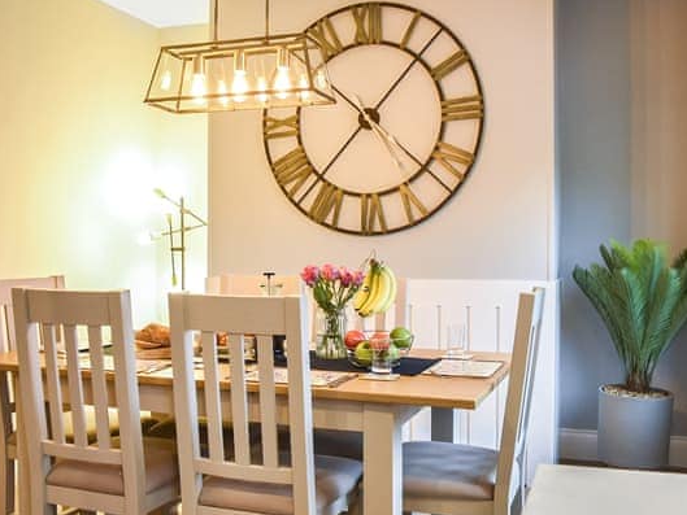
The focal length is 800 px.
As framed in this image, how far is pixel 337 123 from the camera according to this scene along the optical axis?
4.19m

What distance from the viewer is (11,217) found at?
408cm

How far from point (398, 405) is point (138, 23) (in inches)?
146

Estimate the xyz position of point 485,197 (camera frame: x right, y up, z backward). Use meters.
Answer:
(0.71, 0.30, -3.99)

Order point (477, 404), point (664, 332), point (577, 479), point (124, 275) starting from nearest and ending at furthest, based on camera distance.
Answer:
point (577, 479)
point (477, 404)
point (664, 332)
point (124, 275)

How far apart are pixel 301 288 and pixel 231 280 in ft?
1.16

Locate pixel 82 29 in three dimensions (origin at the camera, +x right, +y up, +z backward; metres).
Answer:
(-1.49, 1.31, -4.60)

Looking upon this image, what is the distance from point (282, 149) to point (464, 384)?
2.26 m

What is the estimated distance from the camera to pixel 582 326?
14.3ft

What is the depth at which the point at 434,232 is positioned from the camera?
4.08 m

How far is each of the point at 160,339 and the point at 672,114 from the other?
291 centimetres

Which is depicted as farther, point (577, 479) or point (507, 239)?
point (507, 239)

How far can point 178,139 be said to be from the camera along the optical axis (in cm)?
527

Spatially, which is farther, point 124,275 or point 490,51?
point 124,275

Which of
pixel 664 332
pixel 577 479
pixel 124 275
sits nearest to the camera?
pixel 577 479

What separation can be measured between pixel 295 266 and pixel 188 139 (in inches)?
57.5

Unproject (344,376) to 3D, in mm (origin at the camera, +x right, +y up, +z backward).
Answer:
(4, -370, -2474)

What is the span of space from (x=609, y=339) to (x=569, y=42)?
5.36 feet

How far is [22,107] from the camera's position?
417 cm

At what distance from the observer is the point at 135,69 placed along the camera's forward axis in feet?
16.6

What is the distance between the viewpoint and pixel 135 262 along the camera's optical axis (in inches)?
201

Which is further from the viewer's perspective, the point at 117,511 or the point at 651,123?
the point at 651,123

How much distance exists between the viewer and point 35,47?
426 centimetres
